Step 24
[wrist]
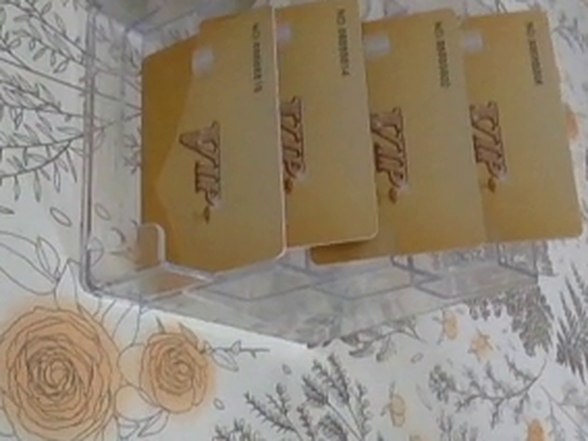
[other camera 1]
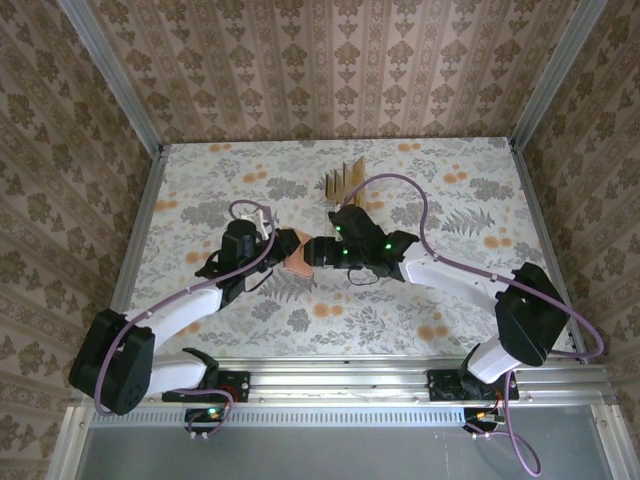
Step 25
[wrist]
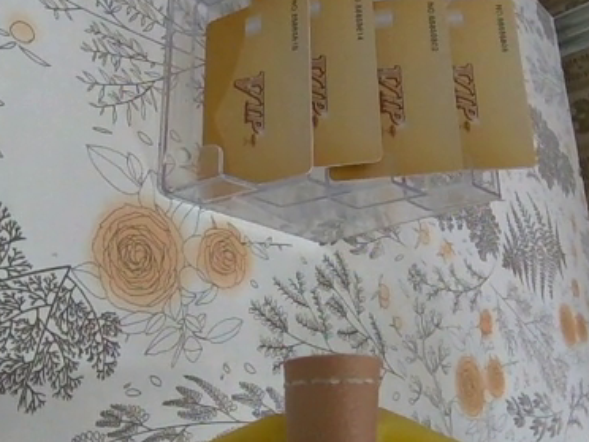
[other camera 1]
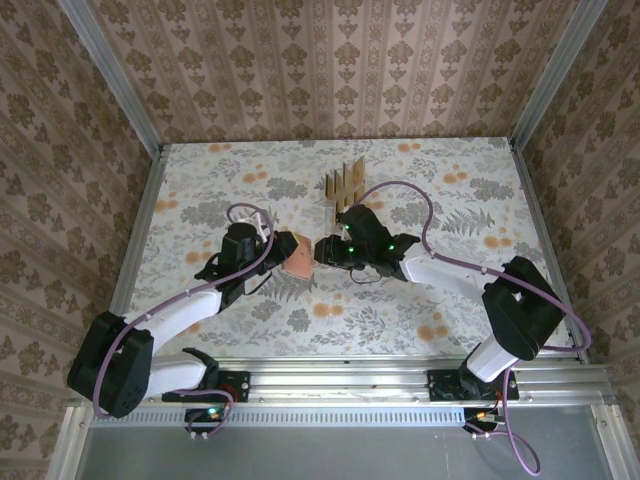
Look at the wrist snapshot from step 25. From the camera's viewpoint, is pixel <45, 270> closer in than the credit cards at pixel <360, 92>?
yes
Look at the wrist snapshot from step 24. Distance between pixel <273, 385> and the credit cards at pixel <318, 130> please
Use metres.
The credit cards at pixel <318, 130> lie at a distance from pixel <273, 385> of about 0.095 m.
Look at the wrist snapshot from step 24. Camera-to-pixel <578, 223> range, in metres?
Pixel <578, 223> appears at a camera distance of 0.254 m.
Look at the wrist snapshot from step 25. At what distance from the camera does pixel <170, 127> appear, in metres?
In camera coordinates, pixel <170, 127> has a depth of 0.258 m.
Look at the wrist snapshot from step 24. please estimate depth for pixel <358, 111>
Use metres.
The camera depth at pixel <358, 111> is 0.258 m.
